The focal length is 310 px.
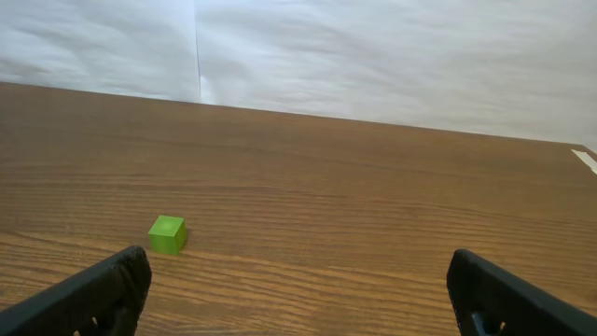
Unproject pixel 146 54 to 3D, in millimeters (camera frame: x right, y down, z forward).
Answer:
(-293, -226, 584)

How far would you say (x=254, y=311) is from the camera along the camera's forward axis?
261 millimetres

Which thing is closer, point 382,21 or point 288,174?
point 288,174

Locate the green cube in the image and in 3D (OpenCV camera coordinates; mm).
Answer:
[168, 234], at (-126, 61, 292)

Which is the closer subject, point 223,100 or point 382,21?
point 382,21

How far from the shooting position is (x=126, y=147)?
464 millimetres

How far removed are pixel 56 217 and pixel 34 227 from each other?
0.021 meters

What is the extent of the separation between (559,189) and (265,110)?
524 millimetres

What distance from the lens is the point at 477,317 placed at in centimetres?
8.4

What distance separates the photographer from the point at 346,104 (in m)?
0.608

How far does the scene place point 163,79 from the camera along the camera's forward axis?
61.0cm

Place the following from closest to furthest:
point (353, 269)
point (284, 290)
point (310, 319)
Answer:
point (310, 319) → point (284, 290) → point (353, 269)

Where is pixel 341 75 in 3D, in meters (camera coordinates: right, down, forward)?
(0.082, -0.183, 0.577)

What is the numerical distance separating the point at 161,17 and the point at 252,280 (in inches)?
19.82

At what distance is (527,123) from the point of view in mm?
600

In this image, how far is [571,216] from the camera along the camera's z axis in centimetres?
41.7

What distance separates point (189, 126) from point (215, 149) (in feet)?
0.308

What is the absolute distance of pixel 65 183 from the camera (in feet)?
1.248
